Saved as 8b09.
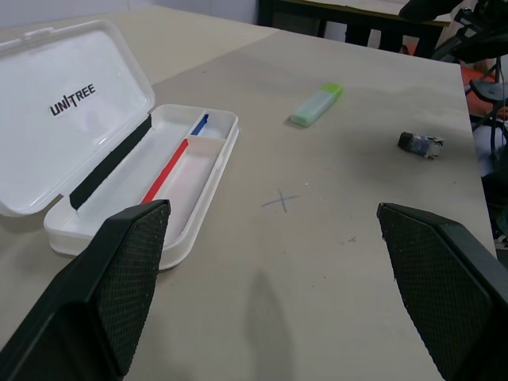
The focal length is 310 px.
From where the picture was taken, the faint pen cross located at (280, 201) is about 25.3 cm away.
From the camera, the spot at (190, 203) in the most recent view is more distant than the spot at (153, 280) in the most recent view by 14.1 cm.
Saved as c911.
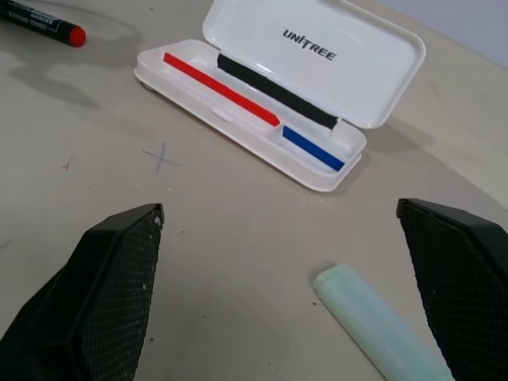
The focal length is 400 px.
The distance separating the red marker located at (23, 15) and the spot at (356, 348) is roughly 38.3 cm.
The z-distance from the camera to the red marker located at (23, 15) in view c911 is 35.2 cm.
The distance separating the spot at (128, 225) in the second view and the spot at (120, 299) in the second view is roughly 1.5 cm.
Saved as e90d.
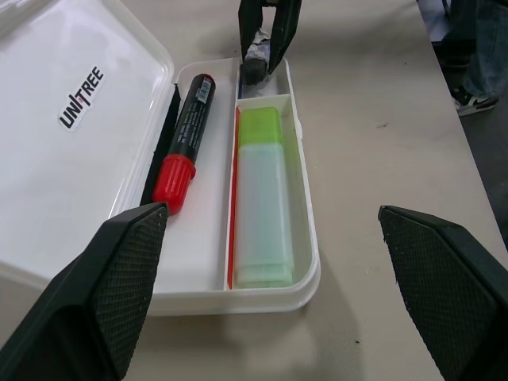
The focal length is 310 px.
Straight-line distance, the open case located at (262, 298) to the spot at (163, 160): 10.3 cm.
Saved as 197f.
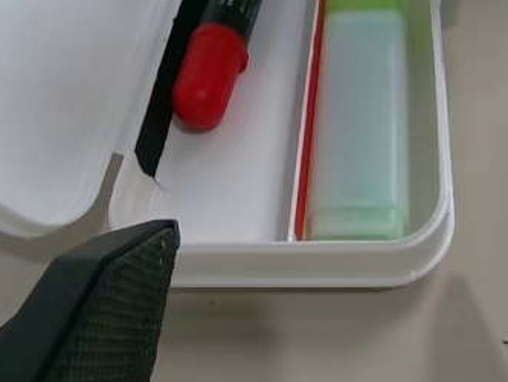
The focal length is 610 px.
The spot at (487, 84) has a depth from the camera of 18.4 cm.
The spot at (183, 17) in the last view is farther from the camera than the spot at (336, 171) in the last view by 5.6 cm.
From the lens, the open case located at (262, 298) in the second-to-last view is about 12.2 cm away.
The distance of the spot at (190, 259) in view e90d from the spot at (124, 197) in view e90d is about 4.7 cm.
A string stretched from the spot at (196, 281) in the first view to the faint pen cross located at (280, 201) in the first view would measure 9.9 cm.
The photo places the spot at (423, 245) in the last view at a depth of 13.4 cm.
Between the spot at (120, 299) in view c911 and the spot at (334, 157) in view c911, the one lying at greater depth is the spot at (334, 157) in view c911.
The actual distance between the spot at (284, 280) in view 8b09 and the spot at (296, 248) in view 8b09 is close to 2.9 cm.
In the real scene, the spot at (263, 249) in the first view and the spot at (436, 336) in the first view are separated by 14.4 cm, point to point.
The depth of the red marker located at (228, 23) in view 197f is 19.9 cm.
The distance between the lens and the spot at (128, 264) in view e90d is 7.2 cm.
